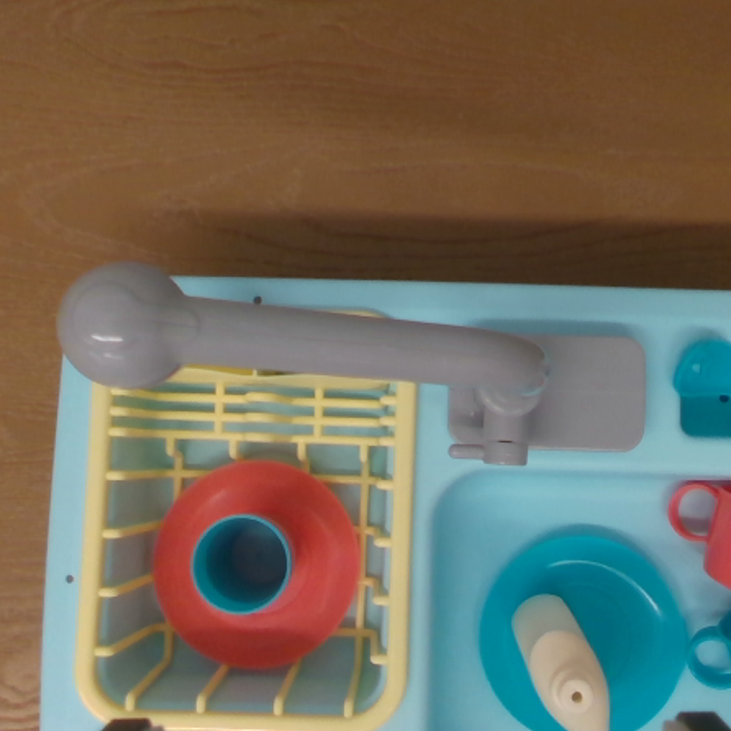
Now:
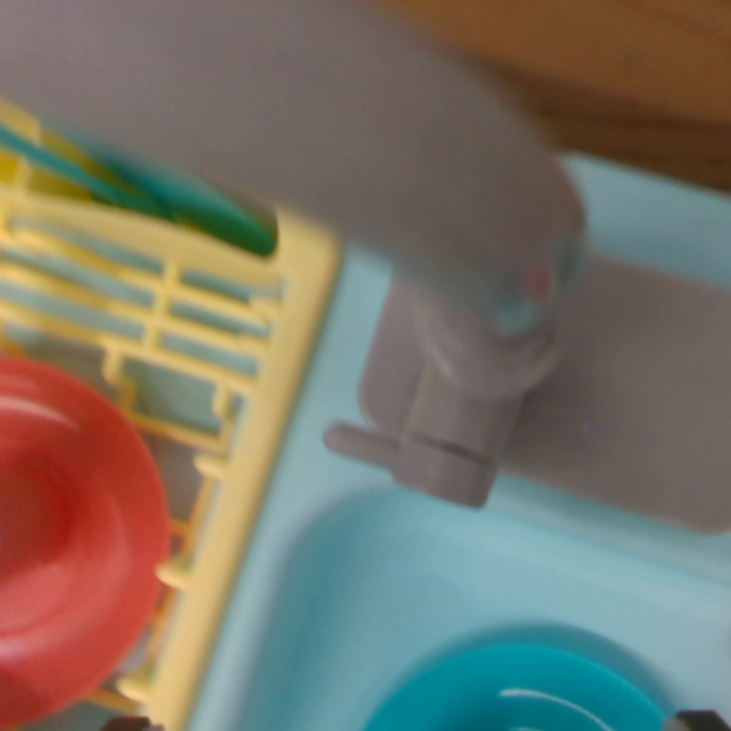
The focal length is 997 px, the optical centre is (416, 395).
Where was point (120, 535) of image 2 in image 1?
[328, 539]
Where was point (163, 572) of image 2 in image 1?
[376, 541]
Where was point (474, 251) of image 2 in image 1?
[523, 382]
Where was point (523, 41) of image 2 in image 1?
[459, 206]
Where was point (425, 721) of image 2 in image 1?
[515, 594]
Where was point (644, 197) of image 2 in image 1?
[555, 299]
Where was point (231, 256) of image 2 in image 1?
[366, 380]
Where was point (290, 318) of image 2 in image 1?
[403, 401]
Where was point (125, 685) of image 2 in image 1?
[374, 599]
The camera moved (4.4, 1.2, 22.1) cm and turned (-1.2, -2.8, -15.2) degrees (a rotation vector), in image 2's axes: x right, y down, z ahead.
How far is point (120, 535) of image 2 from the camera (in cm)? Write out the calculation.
Match in image 1: (328, 539)
Lens distortion: small
Corrected for the turn = (328, 539) rotated by (1.2, 2.8, 15.2) degrees = (345, 496)
Parallax in x = 345 - 120 = 225 px
Pixels from centre = 345 - 416 = -71 px
Depth = (focal length · move right - pixels from centre · move ahead) / parallax = (997 · 4.4 - (-71) · 22.1) / 225 = (4386.8 - (-1569.1)) / 225 = 5955.9 / 225 = 26.5 cm
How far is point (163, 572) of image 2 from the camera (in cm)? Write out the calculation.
Match in image 1: (376, 541)
Lens distortion: small
Corrected for the turn = (376, 541) rotated by (1.2, 2.8, 15.2) degrees = (390, 511)
Parallax in x = 390 - 163 = 227 px
Pixels from centre = 390 - 416 = -26 px
Depth = (focal length · move right - pixels from centre · move ahead) / parallax = (997 · 4.4 - (-26) · 22.1) / 227 = (4386.8 - (-574.6)) / 227 = 4961.4 / 227 = 21.9 cm
